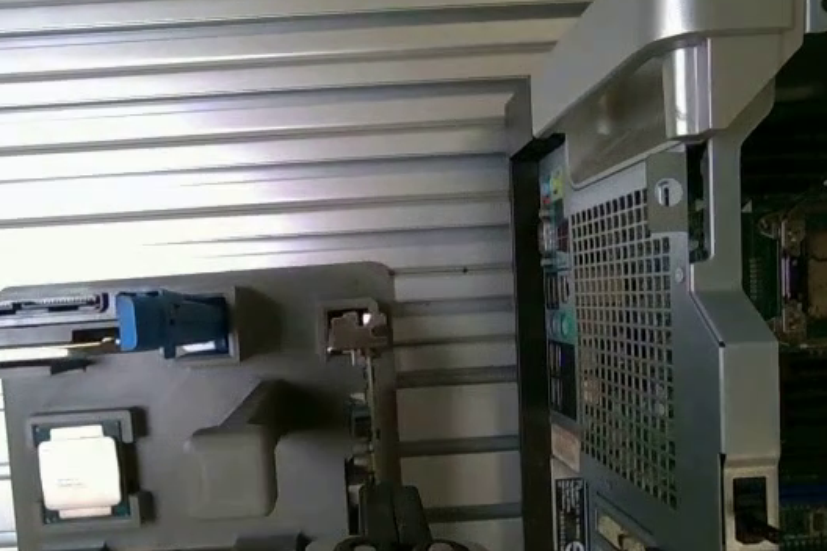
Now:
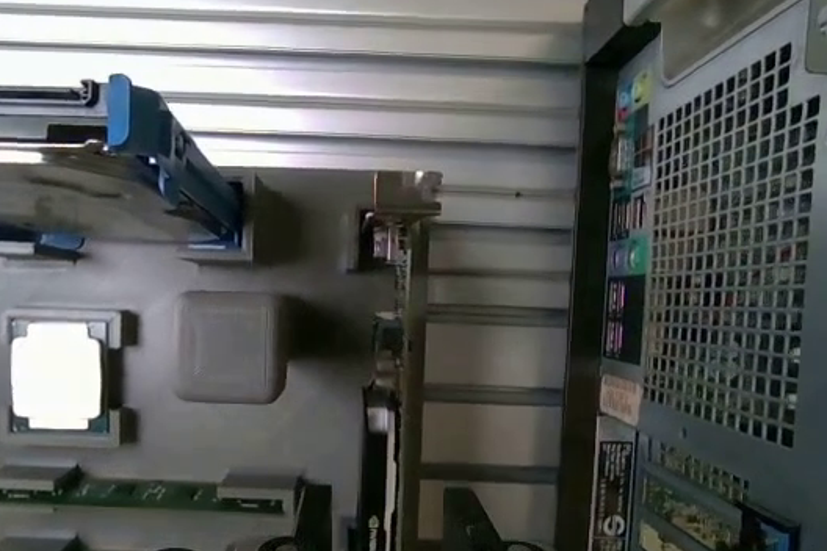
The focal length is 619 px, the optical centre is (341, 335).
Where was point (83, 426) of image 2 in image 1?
[107, 512]
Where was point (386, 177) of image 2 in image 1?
[340, 322]
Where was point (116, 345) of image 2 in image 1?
[129, 439]
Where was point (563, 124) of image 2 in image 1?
[496, 205]
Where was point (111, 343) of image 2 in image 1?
[125, 438]
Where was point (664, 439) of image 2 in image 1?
[598, 487]
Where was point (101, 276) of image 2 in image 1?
[108, 379]
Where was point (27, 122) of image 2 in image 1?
[56, 330]
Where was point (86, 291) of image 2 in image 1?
[97, 393]
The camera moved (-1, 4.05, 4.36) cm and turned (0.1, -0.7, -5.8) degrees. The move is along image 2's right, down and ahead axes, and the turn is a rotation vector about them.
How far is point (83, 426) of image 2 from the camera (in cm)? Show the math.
Match in image 1: (107, 512)
Lens distortion: small
Corrected for the turn = (107, 512) rotated by (-0.1, 0.7, 5.8) degrees = (99, 488)
Parallax in y = 488 - 426 = 62 px
Pixels from centre = 488 - 335 = 153 px
Depth = (focal length * move down - pixels from centre * move ahead) / parallax = (619 * 4.05 - 153 * 4.36) / 62 = (2506.95 - 667.08) / 62 = 1839.87 / 62 = 29.7 cm
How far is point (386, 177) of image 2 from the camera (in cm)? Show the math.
Match in image 1: (340, 322)
Lens distortion: small
Corrected for the turn = (340, 322) rotated by (-0.1, 0.7, 5.8) degrees = (349, 323)
Parallax in y = 323 - 177 = 146 px
Pixels from centre = 323 - 335 = -12 px
Depth = (focal length * move down - pixels from centre * move ahead) / parallax = (619 * 4.05 - (-12) * 4.36) / 146 = (2506.95 - (-52.32)) / 146 = 2559.27 / 146 = 17.5 cm
